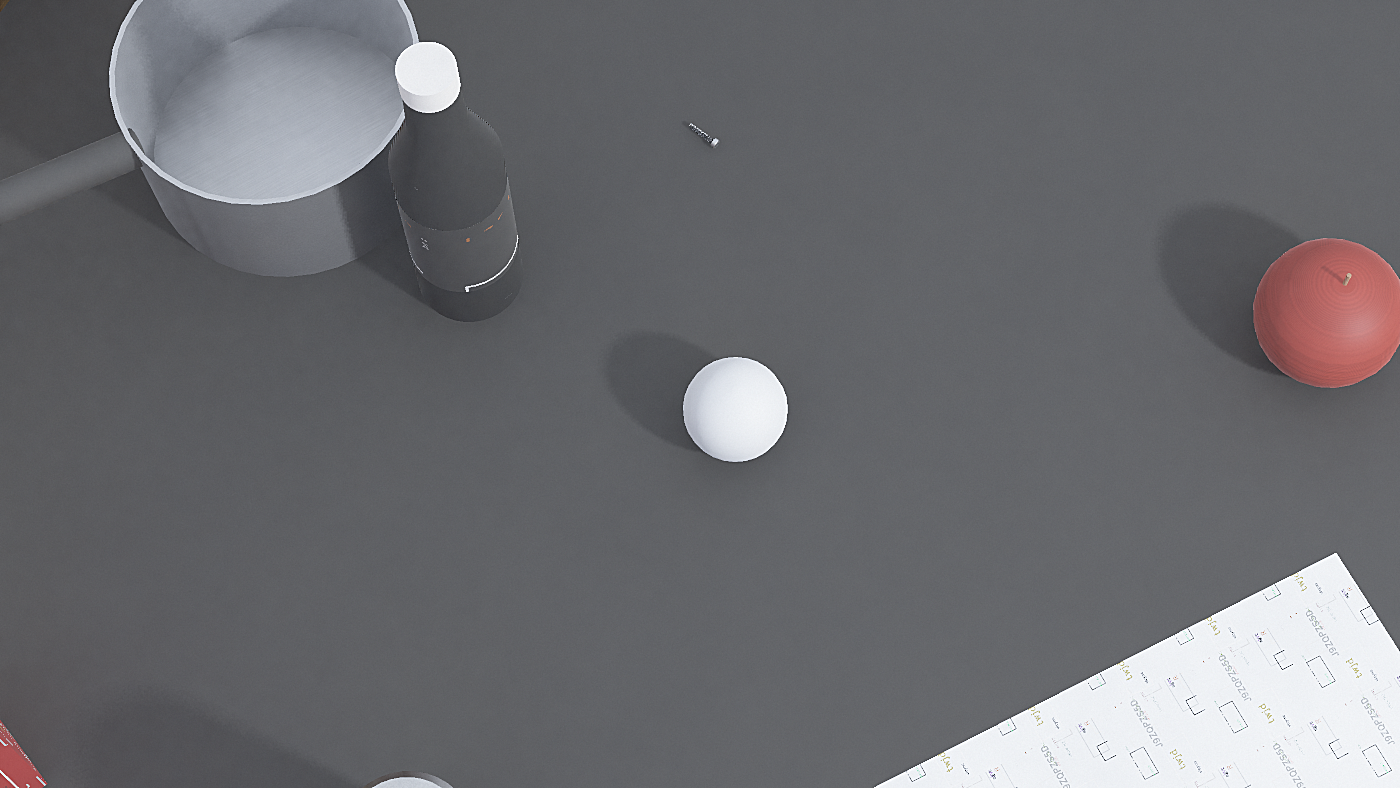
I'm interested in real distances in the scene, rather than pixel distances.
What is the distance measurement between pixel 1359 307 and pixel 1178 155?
168mm

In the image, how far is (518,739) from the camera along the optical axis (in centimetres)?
134.7

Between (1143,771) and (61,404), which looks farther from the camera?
(61,404)

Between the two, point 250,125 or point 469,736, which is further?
point 250,125

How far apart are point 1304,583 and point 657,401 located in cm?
36.5

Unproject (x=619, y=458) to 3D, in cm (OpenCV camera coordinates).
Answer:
(-4.4, 3.6, 140.8)

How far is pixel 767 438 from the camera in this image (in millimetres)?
1371

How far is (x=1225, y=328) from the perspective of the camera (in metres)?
1.434

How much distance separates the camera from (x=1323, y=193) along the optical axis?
1467 mm

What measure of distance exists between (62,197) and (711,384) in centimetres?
36.2

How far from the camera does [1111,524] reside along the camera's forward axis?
4.560 ft

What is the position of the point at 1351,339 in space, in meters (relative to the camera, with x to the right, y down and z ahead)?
(0.346, -0.029, 1.359)

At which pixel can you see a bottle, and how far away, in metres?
[452, 192], 1.305 metres

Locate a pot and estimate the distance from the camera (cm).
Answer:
(250, 128), 148.6 cm

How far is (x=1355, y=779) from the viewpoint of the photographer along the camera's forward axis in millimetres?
1334

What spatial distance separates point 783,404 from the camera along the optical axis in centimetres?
137.7

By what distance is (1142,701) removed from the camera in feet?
4.433

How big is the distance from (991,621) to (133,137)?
1.741 feet

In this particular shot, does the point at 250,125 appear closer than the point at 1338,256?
No
